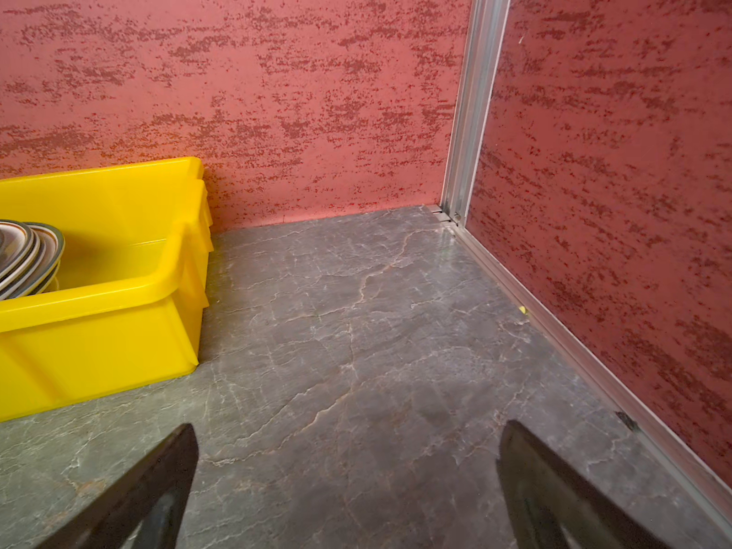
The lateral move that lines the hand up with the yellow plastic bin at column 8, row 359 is 21.0 cm to the left.
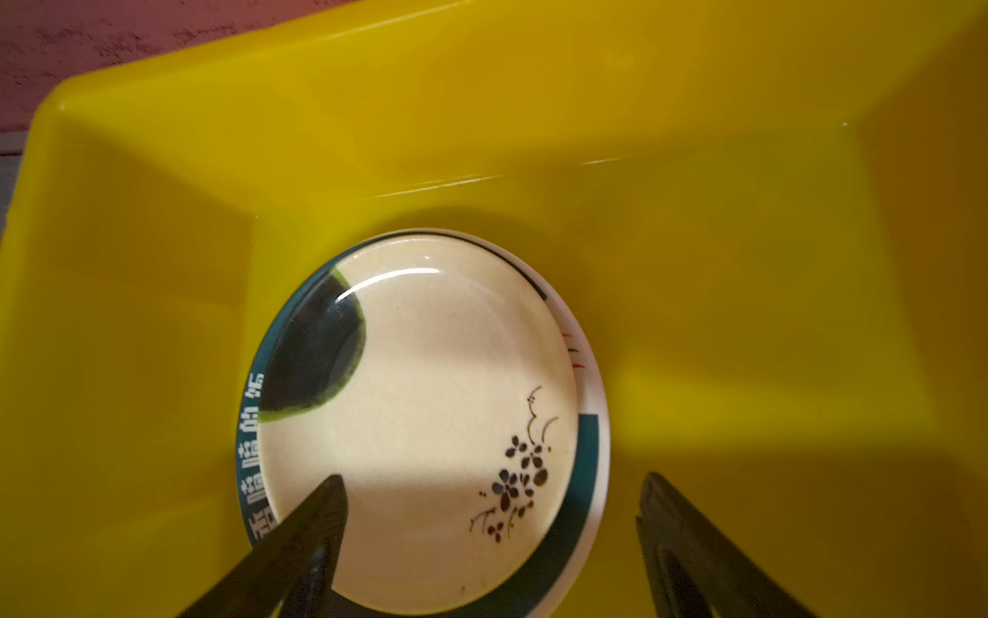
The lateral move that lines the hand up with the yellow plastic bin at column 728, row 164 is 12.0 cm to the right.
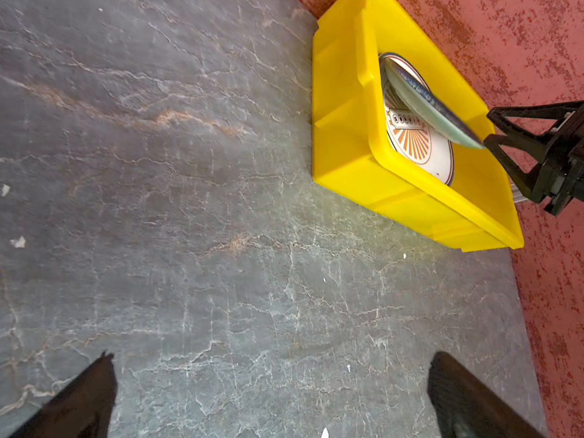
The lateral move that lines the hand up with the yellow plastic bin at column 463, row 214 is 22.2 cm to the right.
